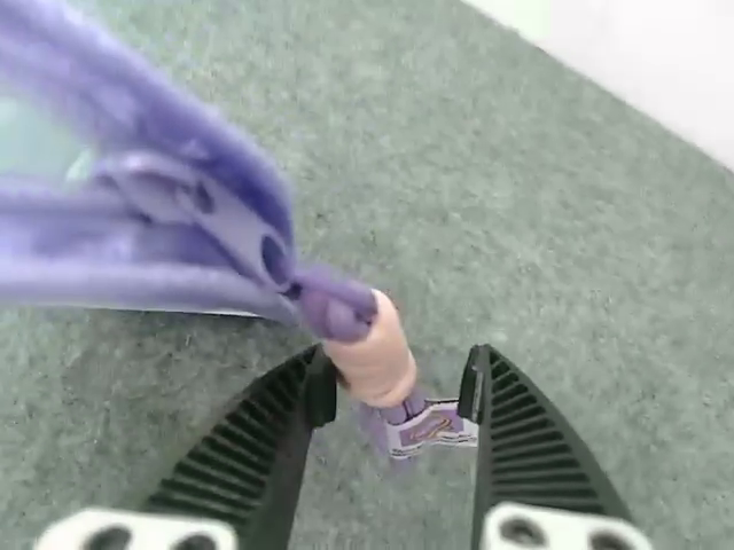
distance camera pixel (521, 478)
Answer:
Around 8.7 cm.
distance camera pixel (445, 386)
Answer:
Around 23.5 cm.
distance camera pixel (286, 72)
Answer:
Around 31.7 cm.
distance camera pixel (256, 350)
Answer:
Around 22.9 cm.
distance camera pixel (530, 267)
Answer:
Around 27.8 cm.
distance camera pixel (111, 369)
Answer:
Around 21.8 cm.
